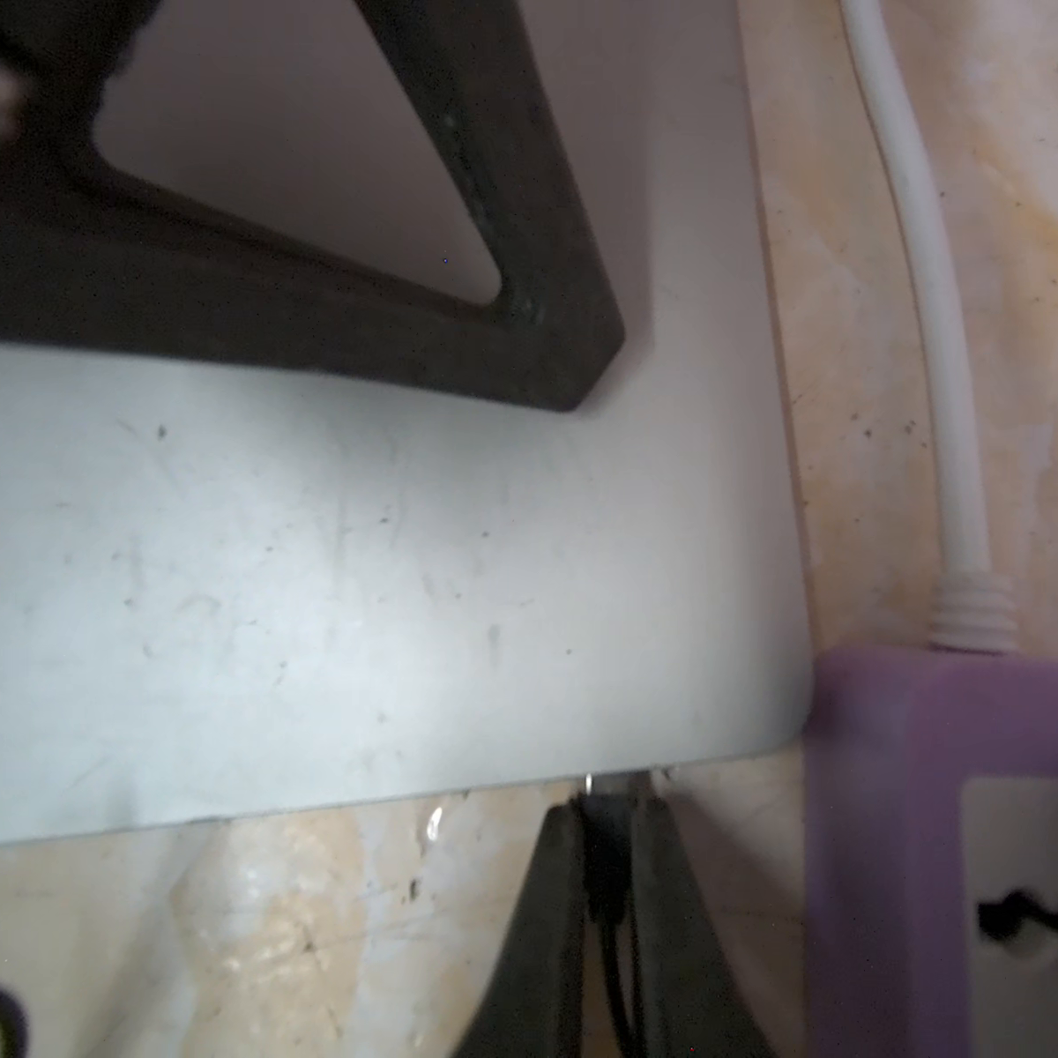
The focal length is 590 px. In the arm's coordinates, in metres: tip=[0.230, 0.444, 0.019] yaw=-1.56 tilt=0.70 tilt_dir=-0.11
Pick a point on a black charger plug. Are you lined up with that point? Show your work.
Black charger plug: at (607, 811)
Where the gripper would land, going straight down: (604, 858)
Offset right in the image ≈ 0.000 m
Offset up in the image ≈ 0.007 m
Image right, in the arm's axes = (cos(yaw), sin(yaw)) = (cos(-1.56), sin(-1.56)) = (0.011, -1.000)
Image up, in the arm's axes = (-sin(yaw), cos(yaw)) = (1.000, 0.011)
Move = offset right × image right + offset up × image up = 0.000 × (0.011, -1.000) + 0.007 × (1.000, 0.011) = (0.007, 0.000) m
Goal = tip + move = (0.230, 0.444) + (0.007, 0.000) = (0.237, 0.444) m
Distance to move = √(0.007² + 0.000²) = 0.007 m
Lined up (within 0.02 m)? 0.007 < 0.02, so yes
